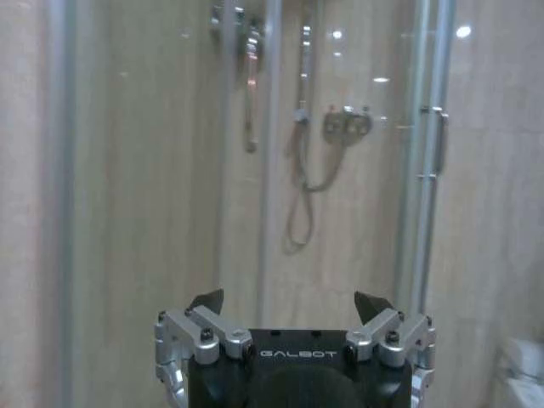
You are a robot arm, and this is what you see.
**Question:** Let me know the depth of the surface at column 206, row 209. In m, please.
**Answer:** 1.180

**Question:** From the camera's point of view, how much farther is the surface at column 101, row 328 than the surface at column 36, row 107? In m, please.
**Answer:** 0.120

**Question:** How far is the surface at column 338, row 287 from me, looking through this camera? In m, please.
**Answer:** 1.193

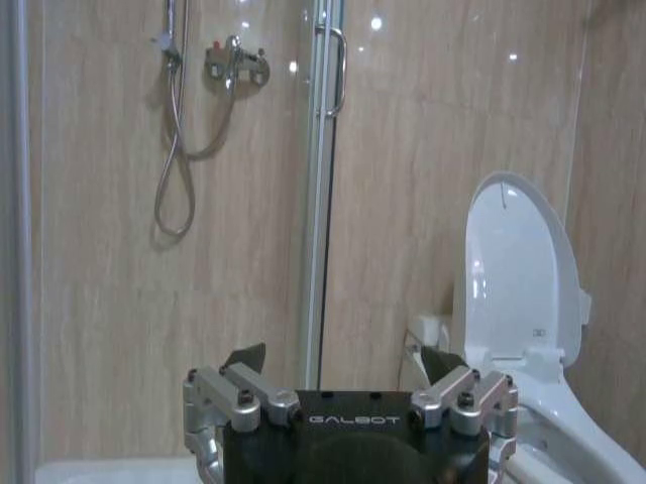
**Question:** Let me know the depth of the surface at column 302, row 353. In m, please.
**Answer:** 0.805

**Question:** From the camera's point of view, how much farther is the surface at column 422, row 312 than the surface at column 320, row 34? In m, please.
**Answer:** 0.463

**Question:** How far is the surface at column 529, row 63 from me, looking through this camera? In m, please.
**Answer:** 1.286

